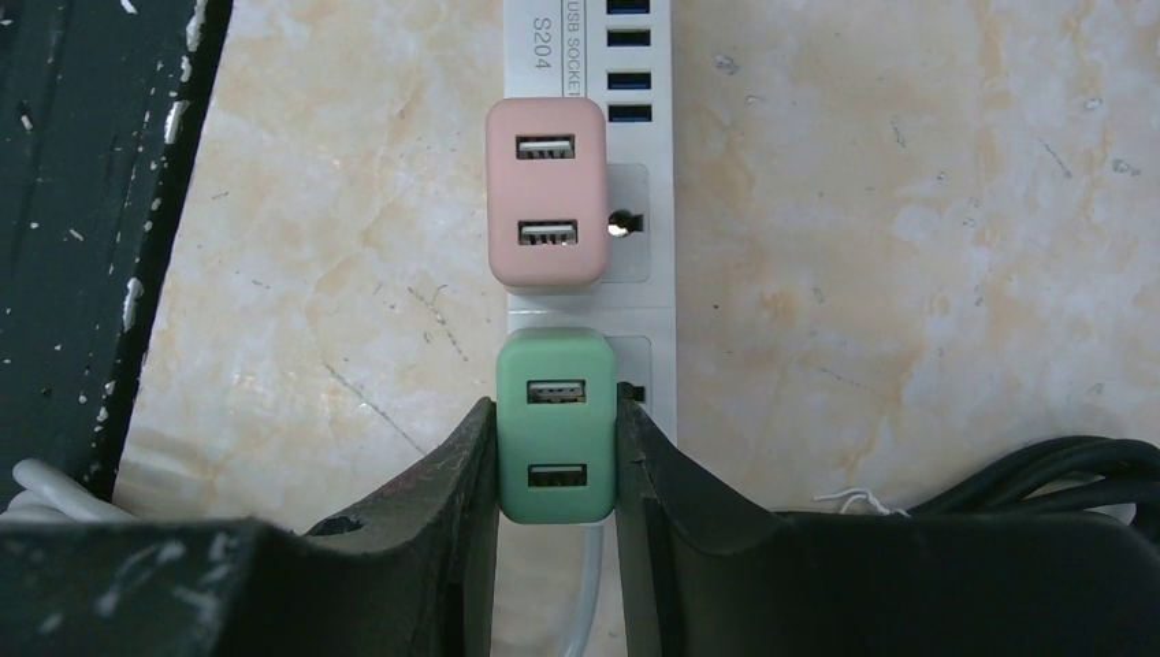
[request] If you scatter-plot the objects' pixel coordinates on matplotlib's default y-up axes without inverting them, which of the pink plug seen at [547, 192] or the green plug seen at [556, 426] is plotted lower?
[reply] the pink plug
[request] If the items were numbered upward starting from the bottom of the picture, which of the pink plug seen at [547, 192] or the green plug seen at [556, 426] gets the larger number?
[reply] the pink plug
